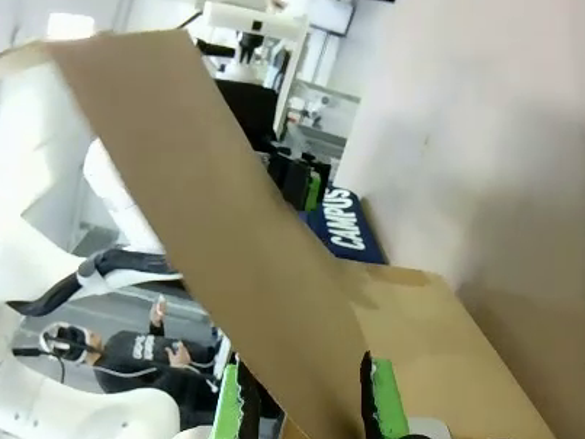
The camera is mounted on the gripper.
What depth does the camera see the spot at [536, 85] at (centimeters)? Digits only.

33.6

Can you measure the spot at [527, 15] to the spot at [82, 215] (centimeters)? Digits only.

604.6

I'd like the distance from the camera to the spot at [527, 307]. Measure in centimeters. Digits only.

29.1

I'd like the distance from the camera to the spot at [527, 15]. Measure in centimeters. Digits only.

36.0

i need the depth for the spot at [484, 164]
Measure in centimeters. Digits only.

38.7

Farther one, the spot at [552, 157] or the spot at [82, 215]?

spot at [82, 215]

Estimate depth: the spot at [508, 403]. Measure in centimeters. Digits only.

24.0

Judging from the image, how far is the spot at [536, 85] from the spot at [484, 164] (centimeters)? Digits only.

7.7

